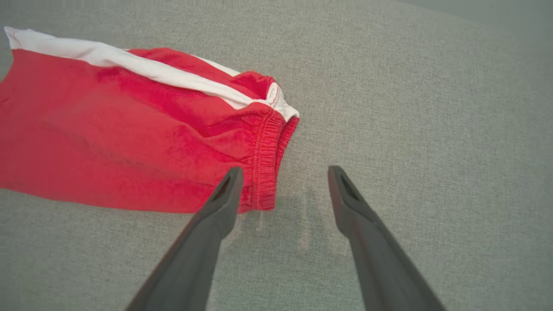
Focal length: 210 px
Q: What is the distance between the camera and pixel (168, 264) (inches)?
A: 2.3 inches
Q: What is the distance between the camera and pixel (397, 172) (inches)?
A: 8.2 inches
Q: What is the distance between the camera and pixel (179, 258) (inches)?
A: 2.4 inches
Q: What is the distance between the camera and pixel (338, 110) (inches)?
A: 8.6 inches
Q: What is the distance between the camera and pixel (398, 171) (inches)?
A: 8.2 inches
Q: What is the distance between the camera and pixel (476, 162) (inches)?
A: 8.5 inches
